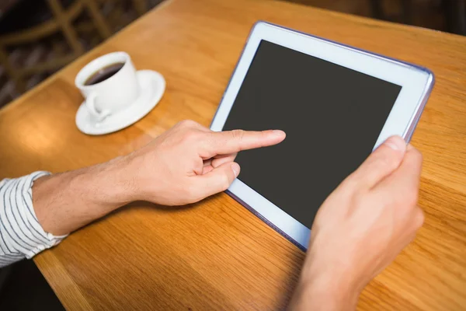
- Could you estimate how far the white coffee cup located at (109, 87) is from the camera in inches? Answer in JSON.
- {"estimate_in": 29.2}
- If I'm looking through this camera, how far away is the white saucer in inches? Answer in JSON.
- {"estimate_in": 30.6}
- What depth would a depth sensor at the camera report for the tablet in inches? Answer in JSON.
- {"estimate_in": 22.2}
